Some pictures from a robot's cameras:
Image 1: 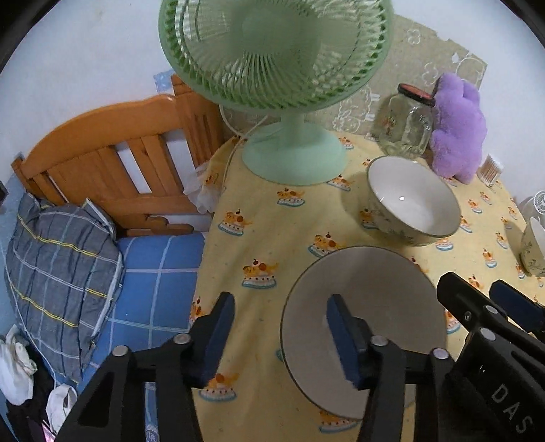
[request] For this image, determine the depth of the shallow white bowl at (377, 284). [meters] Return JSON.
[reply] {"result_m": 0.154}
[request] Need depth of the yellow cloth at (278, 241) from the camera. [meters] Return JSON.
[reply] {"result_m": 0.243}
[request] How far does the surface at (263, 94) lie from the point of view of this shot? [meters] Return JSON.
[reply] {"result_m": 0.181}
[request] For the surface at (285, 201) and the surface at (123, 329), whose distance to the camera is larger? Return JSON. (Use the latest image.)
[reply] {"result": "surface at (123, 329)"}
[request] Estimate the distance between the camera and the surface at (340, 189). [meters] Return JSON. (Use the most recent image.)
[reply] {"result_m": 0.298}
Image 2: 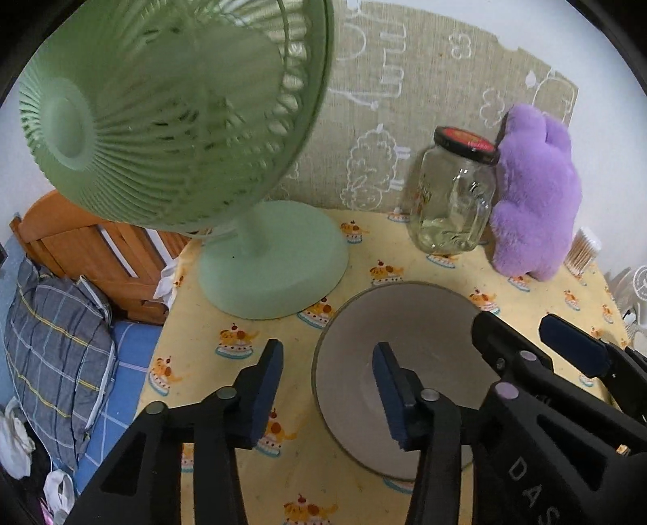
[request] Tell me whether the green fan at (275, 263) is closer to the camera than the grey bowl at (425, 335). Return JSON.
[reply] {"result": false}
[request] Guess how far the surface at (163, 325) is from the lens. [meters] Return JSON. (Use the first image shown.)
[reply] {"result_m": 0.440}
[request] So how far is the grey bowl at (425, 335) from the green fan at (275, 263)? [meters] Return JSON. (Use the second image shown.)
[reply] {"result_m": 0.155}
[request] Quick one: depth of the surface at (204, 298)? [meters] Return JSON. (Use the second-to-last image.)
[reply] {"result_m": 0.202}
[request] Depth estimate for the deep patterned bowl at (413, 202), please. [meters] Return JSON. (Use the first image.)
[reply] {"result_m": 0.245}
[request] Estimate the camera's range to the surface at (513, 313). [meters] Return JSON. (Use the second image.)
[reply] {"result_m": 0.221}
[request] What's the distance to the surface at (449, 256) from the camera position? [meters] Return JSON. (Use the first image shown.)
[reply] {"result_m": 0.225}
